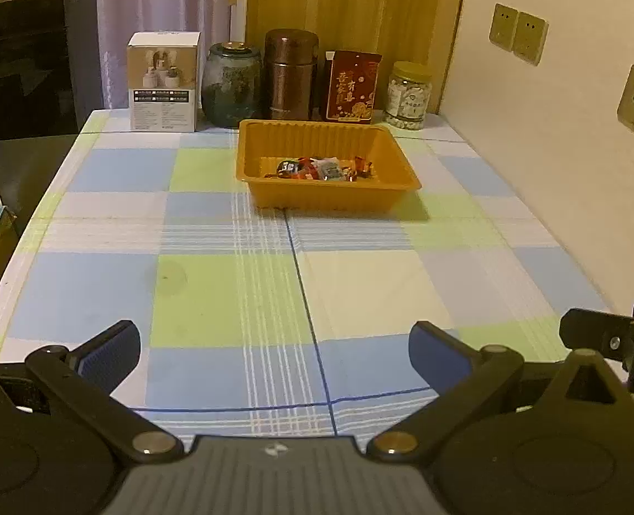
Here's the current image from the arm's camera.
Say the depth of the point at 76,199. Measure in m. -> It's roughly 0.555 m from the lens.
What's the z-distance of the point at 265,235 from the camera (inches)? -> It's roughly 22.2 in from the lens.
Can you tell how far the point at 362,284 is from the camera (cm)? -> About 51.6 cm.
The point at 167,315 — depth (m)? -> That's 0.434 m.
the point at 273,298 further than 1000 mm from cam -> No.
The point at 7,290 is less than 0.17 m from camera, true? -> No.
